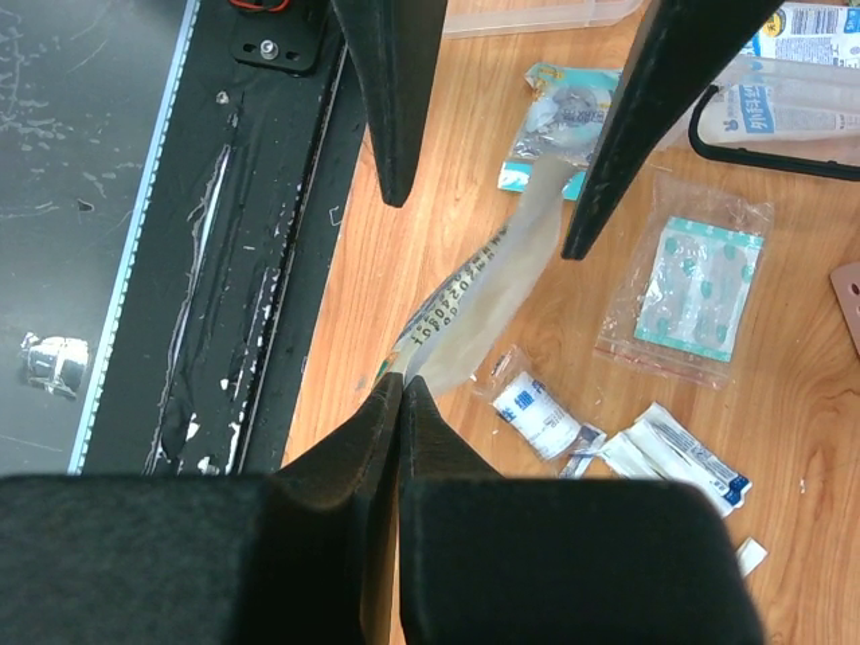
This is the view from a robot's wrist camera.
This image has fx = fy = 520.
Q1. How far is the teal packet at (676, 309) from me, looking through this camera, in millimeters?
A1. approximately 358 millimeters

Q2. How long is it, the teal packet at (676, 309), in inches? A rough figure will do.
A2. approximately 5 inches

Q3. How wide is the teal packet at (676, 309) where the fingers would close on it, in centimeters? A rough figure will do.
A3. approximately 8 centimeters

